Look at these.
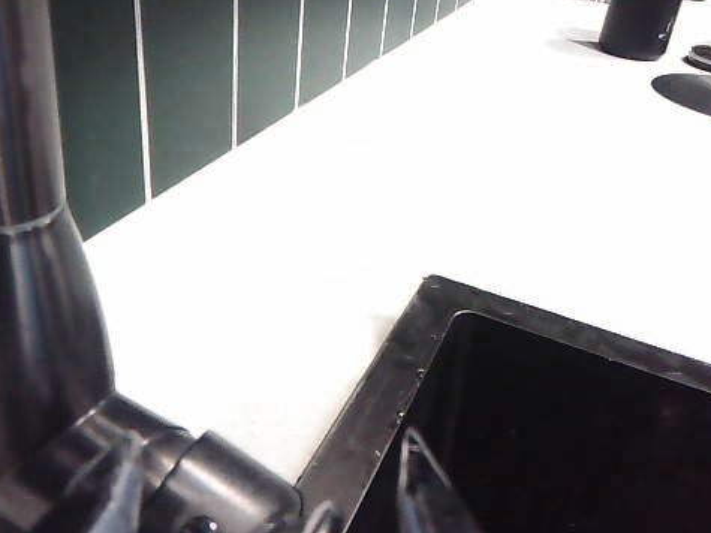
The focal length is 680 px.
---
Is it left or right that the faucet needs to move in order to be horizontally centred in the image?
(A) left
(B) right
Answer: B
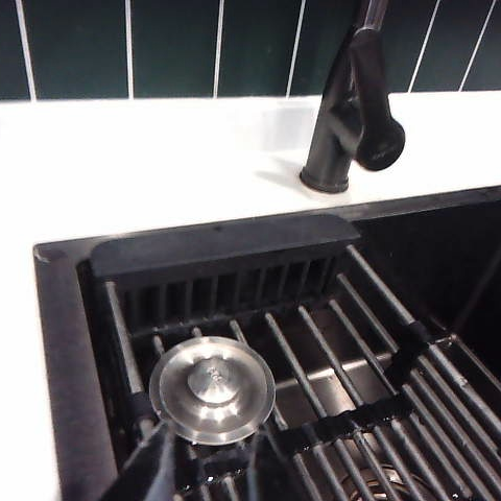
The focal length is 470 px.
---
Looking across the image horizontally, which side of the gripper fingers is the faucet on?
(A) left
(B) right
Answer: B
